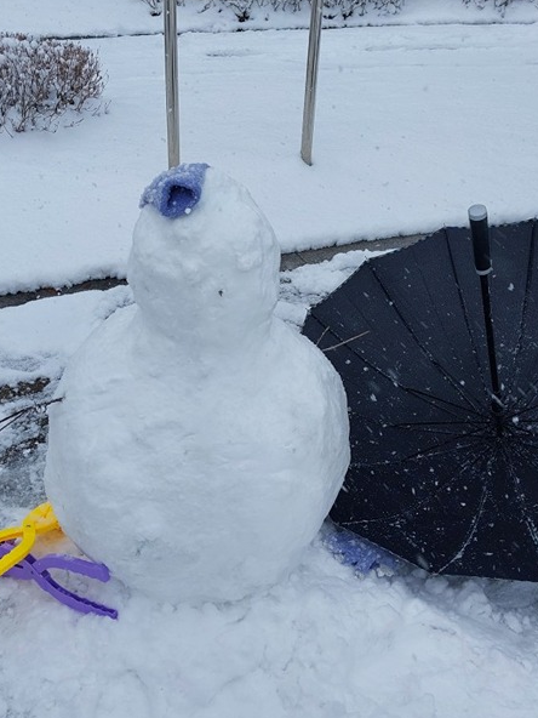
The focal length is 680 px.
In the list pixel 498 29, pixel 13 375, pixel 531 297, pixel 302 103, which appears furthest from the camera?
pixel 498 29

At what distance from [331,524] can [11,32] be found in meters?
7.93

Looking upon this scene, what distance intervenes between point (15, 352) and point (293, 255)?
180 centimetres

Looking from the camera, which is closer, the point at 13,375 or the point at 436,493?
the point at 436,493

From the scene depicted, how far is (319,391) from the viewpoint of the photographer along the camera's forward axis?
199 centimetres

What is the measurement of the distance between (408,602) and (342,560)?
26cm

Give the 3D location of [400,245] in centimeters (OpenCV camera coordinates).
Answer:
(86, -74, 442)

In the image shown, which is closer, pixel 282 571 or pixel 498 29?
pixel 282 571

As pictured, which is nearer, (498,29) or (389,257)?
(389,257)

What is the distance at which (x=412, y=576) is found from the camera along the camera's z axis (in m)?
2.41

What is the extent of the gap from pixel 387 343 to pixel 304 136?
3.11m

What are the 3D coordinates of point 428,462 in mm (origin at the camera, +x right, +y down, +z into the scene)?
(494, 319, 2153)

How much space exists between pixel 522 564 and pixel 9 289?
3071 millimetres

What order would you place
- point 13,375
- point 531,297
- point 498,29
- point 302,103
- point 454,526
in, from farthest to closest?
1. point 498,29
2. point 302,103
3. point 13,375
4. point 531,297
5. point 454,526

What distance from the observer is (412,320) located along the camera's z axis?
2483 mm

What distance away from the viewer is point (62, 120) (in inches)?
221

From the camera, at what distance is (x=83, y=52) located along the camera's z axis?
19.0ft

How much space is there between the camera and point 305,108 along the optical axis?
4956mm

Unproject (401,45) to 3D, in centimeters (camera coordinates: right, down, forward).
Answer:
(163, -384, 818)

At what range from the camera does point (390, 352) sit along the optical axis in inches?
96.0

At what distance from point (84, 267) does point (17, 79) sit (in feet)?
7.62

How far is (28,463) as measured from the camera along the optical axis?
282cm

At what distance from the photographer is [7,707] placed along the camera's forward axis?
2.03 meters
